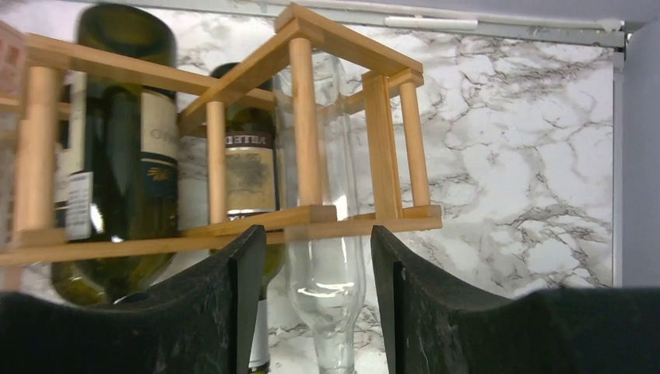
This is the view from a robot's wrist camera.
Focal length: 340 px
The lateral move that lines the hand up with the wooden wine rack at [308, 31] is 0.8 cm left.
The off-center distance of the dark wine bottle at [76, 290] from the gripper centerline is 22.0 cm left.
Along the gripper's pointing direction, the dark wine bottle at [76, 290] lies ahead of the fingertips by 4.0 cm.
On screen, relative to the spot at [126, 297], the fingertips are higher.
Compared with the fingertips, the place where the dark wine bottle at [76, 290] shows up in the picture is lower.
